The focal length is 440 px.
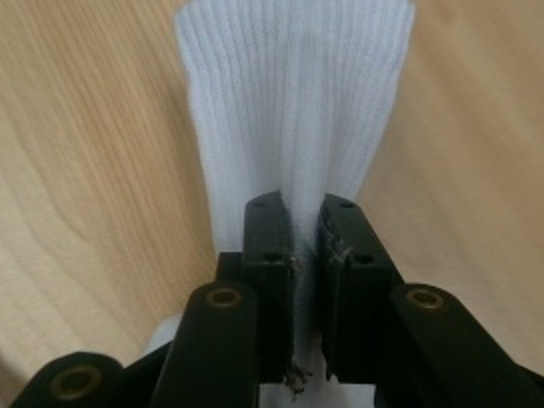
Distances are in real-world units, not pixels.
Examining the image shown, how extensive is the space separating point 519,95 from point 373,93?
8.1cm

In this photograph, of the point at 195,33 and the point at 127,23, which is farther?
the point at 127,23

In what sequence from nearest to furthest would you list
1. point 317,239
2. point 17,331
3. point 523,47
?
1. point 317,239
2. point 17,331
3. point 523,47

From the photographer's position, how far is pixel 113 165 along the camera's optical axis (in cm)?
13.9

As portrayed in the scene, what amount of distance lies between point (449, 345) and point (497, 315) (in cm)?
10.3

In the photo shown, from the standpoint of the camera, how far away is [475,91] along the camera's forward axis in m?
0.16

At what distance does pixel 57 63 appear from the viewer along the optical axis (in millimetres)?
143

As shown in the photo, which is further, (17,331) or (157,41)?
(157,41)

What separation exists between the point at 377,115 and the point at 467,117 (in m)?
0.06

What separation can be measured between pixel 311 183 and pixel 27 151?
0.10 m

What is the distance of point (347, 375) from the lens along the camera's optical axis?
0.264 ft

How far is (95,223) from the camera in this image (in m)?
0.14

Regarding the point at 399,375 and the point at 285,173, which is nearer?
the point at 399,375

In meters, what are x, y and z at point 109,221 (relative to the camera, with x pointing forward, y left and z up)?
(0.136, 0.052, -0.005)

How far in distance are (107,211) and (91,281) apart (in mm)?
22

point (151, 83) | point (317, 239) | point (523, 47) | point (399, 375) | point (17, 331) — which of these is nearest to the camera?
point (399, 375)

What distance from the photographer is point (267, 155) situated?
11.5 centimetres

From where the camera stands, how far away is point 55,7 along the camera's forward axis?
146mm

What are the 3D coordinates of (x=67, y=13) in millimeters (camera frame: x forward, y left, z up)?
(146, 70, 65)

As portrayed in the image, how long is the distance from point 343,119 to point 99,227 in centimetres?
8.1

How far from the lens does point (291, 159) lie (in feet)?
0.35

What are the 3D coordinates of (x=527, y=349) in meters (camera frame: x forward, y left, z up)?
(0.149, -0.086, -0.049)

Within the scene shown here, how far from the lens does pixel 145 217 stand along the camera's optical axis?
0.452 ft
